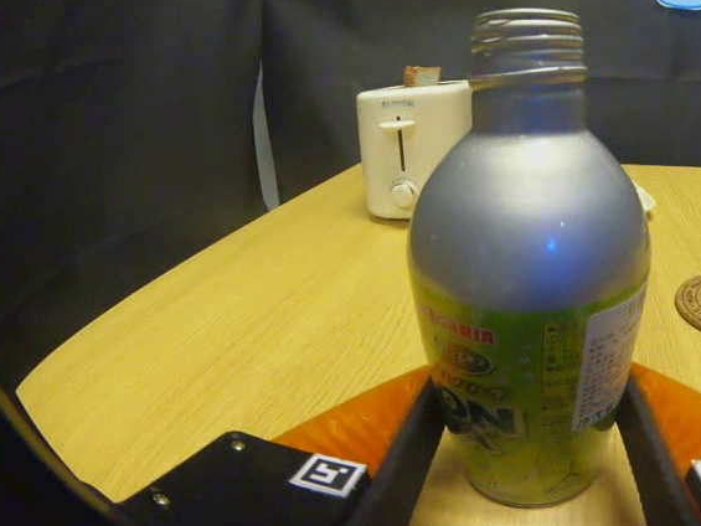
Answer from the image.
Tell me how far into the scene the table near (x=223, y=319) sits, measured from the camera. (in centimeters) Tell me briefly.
Close to 32.1 centimetres.
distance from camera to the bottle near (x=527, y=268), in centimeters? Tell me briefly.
7.3 centimetres or so.
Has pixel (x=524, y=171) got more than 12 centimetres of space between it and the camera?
No
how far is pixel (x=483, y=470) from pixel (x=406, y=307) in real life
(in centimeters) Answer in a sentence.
It comes to 17.4 centimetres.
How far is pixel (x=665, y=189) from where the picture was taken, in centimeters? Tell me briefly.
Somewhere near 39.1 centimetres.
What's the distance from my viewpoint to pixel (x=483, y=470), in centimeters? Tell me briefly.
12.4 centimetres or so.
